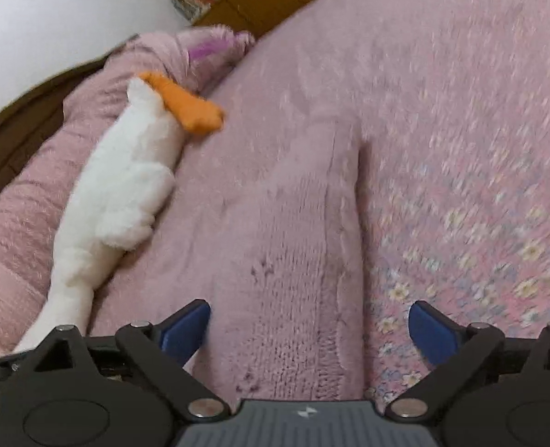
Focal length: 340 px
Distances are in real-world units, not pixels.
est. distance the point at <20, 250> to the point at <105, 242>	10 in
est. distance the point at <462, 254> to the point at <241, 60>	54 in
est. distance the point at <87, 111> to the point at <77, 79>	28 in
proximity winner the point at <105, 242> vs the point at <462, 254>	the point at <462, 254>
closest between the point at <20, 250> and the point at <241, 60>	the point at <20, 250>
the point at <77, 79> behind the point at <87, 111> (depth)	19 in
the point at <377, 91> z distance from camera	13 in
